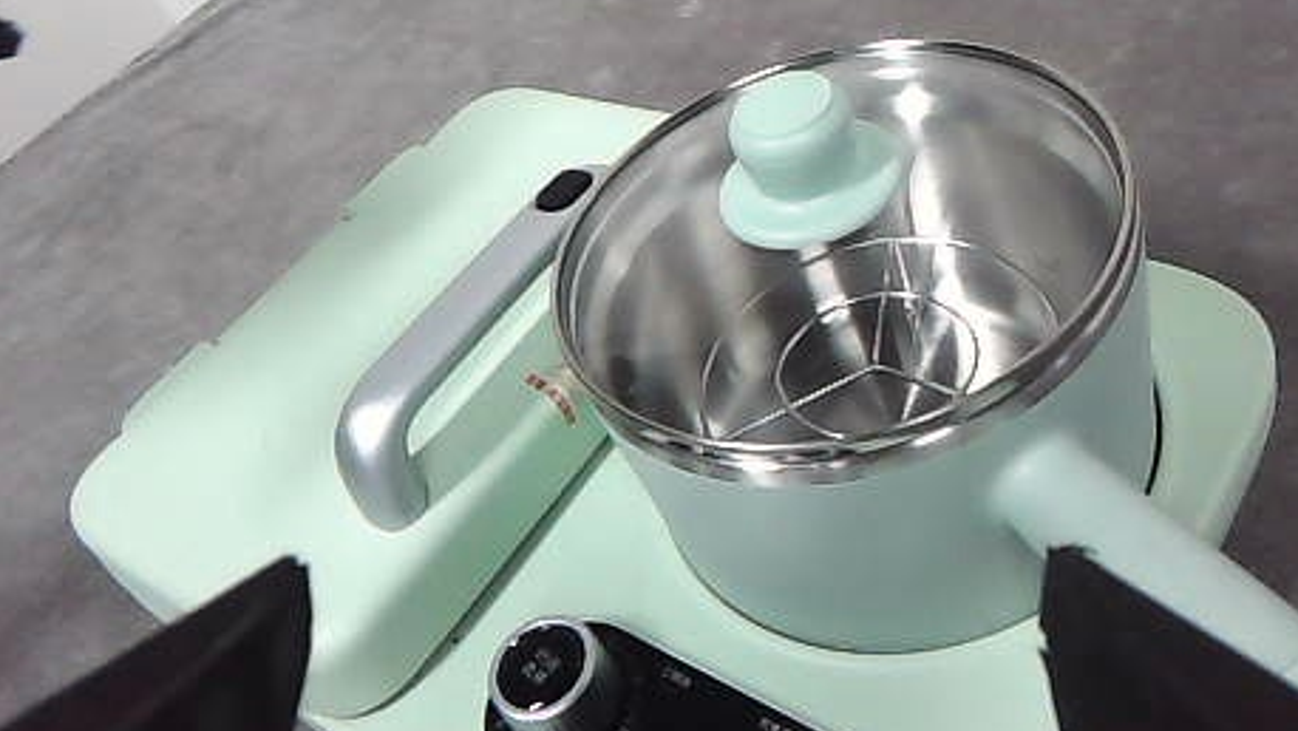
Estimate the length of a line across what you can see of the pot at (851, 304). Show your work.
Actual size ≈ 14.2 cm
Opposite edges: (778, 631), (1143, 255)
Size in the image = √((1143 − 778)² + (631 − 255)²) = 524 px
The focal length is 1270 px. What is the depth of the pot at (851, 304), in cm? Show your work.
Distance = focal length × actual size / size in the image = 1270 × 14.2 / 524 = 34.4 cm
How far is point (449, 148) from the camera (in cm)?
54.9
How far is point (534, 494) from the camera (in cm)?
41.5
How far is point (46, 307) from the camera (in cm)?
73.6
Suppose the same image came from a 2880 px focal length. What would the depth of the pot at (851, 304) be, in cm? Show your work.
Distance = focal length × actual size / size in the image = 2880 × 14.2 / 524 = 78.0 cm
